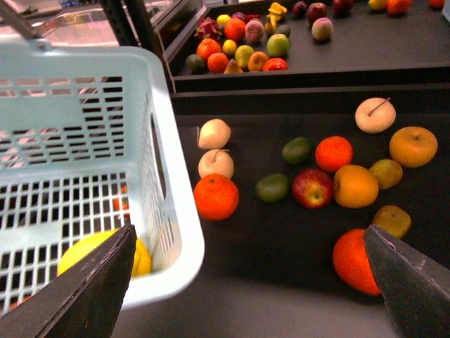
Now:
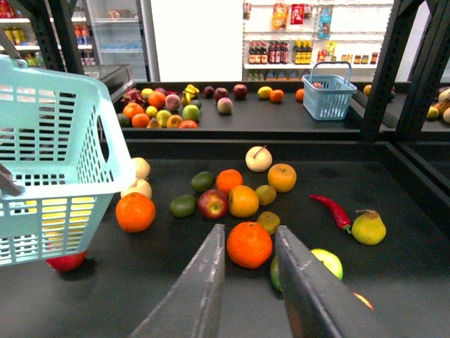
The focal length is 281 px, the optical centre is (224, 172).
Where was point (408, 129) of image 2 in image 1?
out of view
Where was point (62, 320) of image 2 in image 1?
[145, 325]
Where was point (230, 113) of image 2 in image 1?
[330, 40]
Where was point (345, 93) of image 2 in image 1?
out of view
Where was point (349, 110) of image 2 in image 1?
out of view
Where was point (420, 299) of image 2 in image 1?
out of view
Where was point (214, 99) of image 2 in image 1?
[307, 20]
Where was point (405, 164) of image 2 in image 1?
out of view
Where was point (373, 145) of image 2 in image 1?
out of view
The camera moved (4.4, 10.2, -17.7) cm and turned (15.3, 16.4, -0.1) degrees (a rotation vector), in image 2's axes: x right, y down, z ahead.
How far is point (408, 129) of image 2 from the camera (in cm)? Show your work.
Same point in image 1: out of view, so can't triangulate
Depth by eye ≈ 100.6 cm
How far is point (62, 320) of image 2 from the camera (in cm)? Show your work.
Same point in image 1: (145, 325)
Lens distortion: small
Without the rotation = (145, 325) rotated by (-15.3, -16.4, 0.1) degrees = (13, 481)
Parallax in y = 481 - 320 = 161 px
Pixels from centre = 481 - 172 = 309 px
Depth = (focal length × move down - pixels from centre × move ahead) / parallax = (281 × 10.2 - 309 × (-17.7)) / 161 = (2866.2 - (-5469.3)) / 161 = 8335.5 / 161 = 51.8 cm
